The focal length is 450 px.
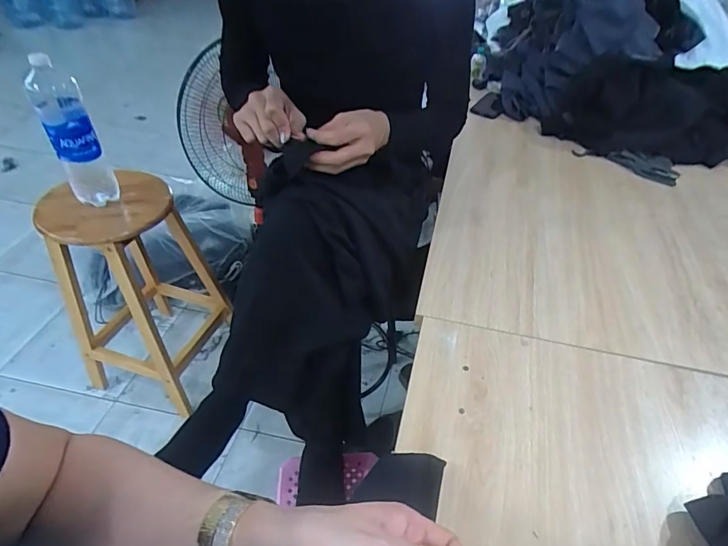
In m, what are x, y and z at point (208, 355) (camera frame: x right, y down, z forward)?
(-0.504, 0.272, 1.518)

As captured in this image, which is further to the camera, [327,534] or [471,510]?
[471,510]

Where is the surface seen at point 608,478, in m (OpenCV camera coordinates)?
(0.282, 0.236, 0.486)

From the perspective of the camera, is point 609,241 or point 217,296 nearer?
point 609,241

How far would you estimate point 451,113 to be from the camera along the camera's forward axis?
3.613 feet

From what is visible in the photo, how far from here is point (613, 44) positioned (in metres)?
1.019

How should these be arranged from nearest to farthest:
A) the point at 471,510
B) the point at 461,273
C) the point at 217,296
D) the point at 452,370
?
the point at 471,510
the point at 452,370
the point at 461,273
the point at 217,296

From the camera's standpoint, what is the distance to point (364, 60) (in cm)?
79.1

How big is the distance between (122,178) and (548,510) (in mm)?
1101

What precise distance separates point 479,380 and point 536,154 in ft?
2.085

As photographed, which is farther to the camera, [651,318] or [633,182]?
[633,182]

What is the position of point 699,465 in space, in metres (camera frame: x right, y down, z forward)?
(0.401, 0.230, 0.496)

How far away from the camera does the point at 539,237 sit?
827 mm

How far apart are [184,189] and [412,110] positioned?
3.868ft

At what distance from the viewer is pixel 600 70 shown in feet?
3.247

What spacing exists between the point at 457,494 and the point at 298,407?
1.175ft

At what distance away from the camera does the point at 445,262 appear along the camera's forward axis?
0.753m

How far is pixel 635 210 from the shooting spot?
86.0 cm

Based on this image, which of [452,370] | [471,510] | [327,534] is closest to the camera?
[327,534]

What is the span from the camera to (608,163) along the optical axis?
994 mm

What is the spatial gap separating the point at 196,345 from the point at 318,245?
95.1 cm

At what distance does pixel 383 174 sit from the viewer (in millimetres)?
737

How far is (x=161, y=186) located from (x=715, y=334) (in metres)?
1.172
